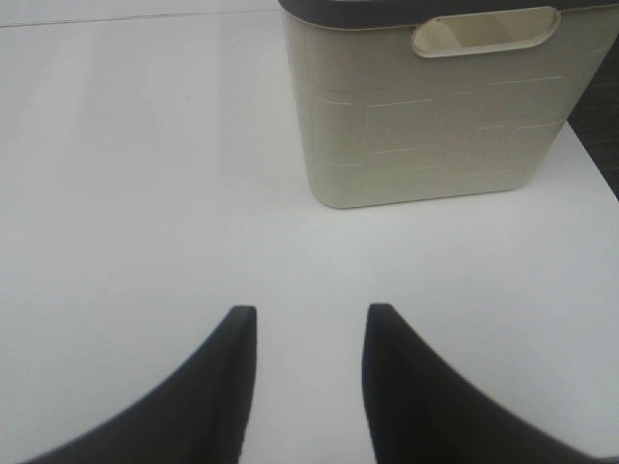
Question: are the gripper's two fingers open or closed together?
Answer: they're open, with a gap between them.

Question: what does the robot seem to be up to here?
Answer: hard to say, maybe approaching the bin

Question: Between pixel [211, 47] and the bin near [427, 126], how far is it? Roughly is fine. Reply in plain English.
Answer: It comes to 0.36 meters.

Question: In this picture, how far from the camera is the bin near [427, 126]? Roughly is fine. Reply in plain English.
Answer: It's 0.36 meters away.

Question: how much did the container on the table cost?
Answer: can't tell from the photo

